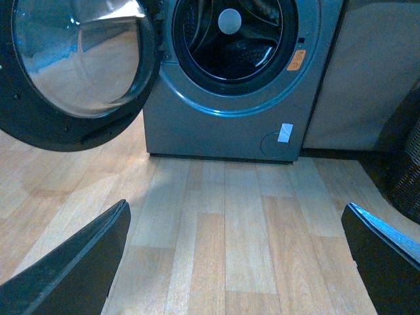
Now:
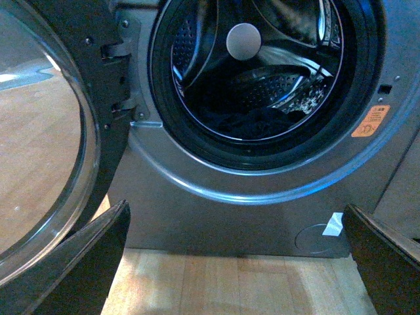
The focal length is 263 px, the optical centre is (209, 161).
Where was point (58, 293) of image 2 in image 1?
on the gripper
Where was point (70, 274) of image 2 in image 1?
on the gripper
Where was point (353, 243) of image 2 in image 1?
on the gripper
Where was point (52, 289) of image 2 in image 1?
on the gripper
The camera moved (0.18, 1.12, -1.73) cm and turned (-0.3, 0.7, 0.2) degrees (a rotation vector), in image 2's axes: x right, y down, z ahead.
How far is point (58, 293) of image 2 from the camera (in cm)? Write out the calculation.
In image 1: it moves with the camera, so can't triangulate
Depth by eye ≈ 6.1 cm
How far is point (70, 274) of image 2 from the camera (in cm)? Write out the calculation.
In image 1: it moves with the camera, so can't triangulate
Depth by eye ≈ 6.5 cm
